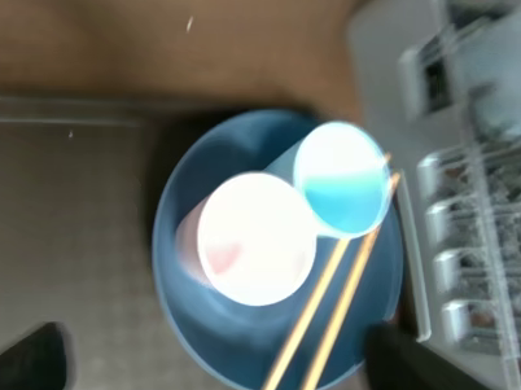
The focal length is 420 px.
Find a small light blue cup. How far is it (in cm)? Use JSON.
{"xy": [333, 166], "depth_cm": 31.7}
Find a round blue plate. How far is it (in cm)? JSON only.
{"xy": [230, 332], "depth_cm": 31.8}
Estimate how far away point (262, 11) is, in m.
0.388
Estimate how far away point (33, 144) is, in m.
0.293
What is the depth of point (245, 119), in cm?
30.8
